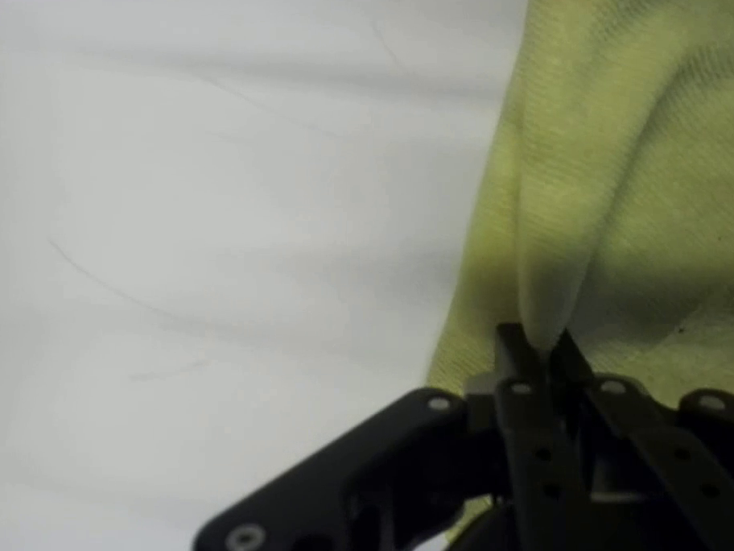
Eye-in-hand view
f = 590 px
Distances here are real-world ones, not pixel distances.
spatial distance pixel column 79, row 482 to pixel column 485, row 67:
22.0 cm
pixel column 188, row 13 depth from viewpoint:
18.7 cm
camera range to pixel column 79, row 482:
24.8 cm
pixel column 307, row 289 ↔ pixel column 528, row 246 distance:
7.6 cm
